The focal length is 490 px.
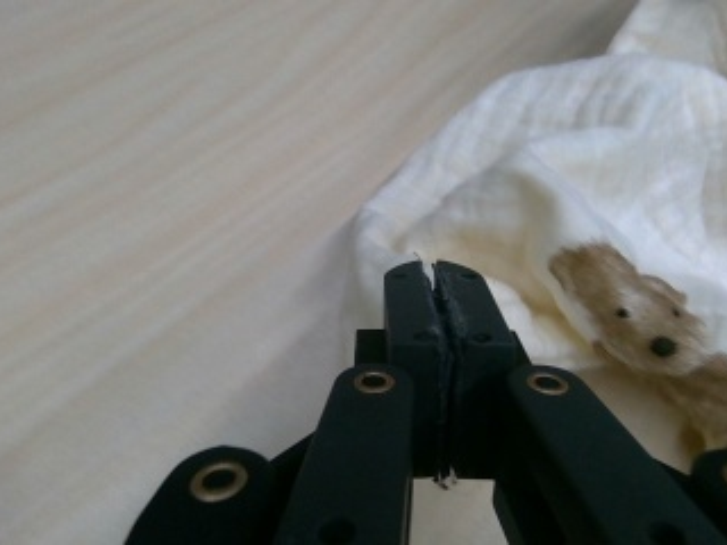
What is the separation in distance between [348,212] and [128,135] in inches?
3.63

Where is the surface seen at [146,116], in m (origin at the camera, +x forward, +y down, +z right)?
(0.197, -0.061, -0.085)

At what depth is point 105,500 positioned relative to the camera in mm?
128

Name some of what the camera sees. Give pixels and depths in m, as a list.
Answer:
- cloth (607, 146): 0.122 m

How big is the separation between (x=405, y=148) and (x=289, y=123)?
0.05m

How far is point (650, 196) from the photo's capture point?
0.13 metres

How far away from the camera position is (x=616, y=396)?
0.390ft

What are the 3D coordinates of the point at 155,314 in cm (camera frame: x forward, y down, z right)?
(15.4, 1.3, -6.3)

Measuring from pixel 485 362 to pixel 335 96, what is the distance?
159 millimetres

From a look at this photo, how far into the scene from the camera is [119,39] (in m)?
0.22

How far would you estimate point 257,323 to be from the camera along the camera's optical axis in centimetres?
15.2

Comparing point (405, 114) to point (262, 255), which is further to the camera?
point (405, 114)

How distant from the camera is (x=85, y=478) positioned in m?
0.13

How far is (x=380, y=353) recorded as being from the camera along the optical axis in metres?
0.09

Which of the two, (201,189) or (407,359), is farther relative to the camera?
(201,189)

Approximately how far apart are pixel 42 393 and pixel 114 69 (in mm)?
139

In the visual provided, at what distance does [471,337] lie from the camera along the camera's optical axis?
0.08 meters

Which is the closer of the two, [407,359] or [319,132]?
[407,359]
